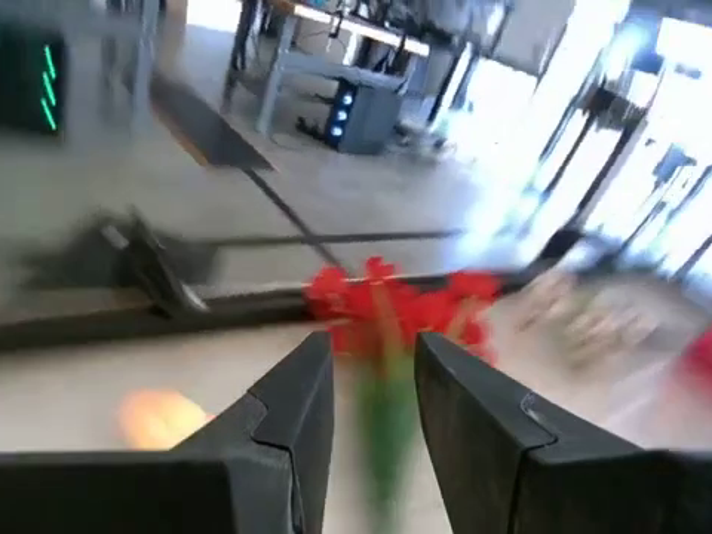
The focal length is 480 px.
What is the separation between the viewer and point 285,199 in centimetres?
264.4

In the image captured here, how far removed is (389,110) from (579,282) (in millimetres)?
3410

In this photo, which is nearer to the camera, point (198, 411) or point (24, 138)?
point (198, 411)

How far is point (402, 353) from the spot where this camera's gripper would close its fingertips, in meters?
0.206

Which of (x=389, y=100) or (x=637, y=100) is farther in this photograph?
(x=389, y=100)

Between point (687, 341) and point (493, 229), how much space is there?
2.924 metres

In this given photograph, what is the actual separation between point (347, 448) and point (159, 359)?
119mm

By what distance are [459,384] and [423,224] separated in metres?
3.000

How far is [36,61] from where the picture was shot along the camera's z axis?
6.907 feet

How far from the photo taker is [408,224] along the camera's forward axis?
9.693ft

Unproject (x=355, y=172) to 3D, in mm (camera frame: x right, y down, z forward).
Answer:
(-11, -668, 3427)

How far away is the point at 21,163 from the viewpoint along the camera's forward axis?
2047mm

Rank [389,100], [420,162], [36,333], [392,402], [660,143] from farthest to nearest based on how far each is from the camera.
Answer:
[420,162] → [389,100] → [660,143] → [392,402] → [36,333]

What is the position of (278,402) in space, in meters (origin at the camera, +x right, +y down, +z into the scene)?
(-0.012, 0.020, 0.070)

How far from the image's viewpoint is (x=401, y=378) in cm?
30.3

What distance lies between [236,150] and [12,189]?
1.395m

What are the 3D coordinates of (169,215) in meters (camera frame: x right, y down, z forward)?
(-0.837, -0.229, 2.111)

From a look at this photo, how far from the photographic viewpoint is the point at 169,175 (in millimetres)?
2432

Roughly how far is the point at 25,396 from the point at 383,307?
21.3cm

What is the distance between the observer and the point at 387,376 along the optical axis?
1.004ft

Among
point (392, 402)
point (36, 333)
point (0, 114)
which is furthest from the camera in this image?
point (0, 114)

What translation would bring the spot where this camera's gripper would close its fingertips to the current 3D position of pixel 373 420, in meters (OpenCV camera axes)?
(0.006, 0.072, 0.178)

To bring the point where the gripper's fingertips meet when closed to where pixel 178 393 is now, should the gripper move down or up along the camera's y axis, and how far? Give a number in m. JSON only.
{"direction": "down", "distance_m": 0.049}

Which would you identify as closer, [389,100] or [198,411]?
[198,411]

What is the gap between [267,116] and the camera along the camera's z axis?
3434mm

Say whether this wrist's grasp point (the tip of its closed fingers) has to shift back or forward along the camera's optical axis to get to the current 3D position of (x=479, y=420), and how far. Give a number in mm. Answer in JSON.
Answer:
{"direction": "back", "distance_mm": 39}

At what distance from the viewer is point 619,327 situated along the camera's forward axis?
17.71 inches
